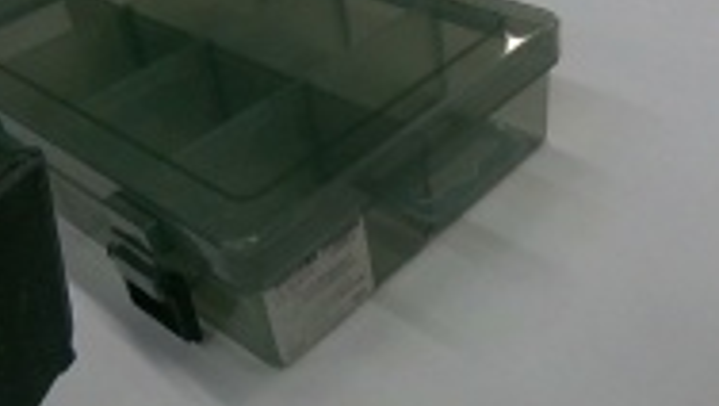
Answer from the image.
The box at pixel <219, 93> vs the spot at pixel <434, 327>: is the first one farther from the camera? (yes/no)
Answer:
yes
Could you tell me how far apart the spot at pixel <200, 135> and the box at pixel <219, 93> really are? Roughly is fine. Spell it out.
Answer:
three centimetres
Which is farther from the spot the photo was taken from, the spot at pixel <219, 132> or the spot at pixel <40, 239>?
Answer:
the spot at pixel <219, 132>
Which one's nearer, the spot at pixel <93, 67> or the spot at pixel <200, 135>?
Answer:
the spot at pixel <200, 135>
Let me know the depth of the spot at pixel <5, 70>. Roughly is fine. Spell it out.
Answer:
twenty-seven centimetres
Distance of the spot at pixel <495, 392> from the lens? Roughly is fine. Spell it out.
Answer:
twenty-one centimetres
